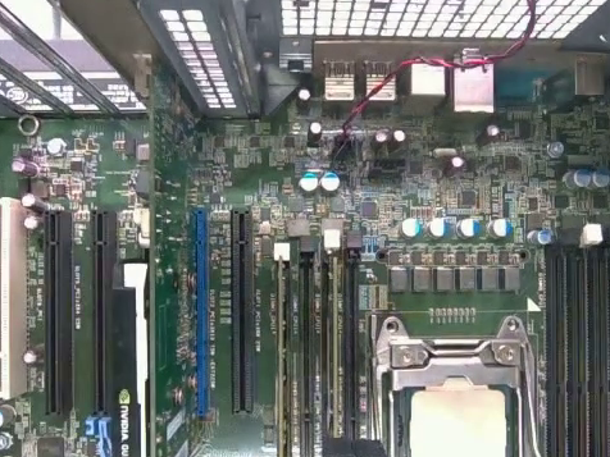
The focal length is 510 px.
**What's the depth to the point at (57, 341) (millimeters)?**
219mm.

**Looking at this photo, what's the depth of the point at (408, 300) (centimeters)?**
22.9cm.

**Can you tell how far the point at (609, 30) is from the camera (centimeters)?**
19.0cm.

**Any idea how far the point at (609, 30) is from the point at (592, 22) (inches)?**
0.3in.

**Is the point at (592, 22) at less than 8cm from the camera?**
No.

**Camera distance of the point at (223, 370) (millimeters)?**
227mm.

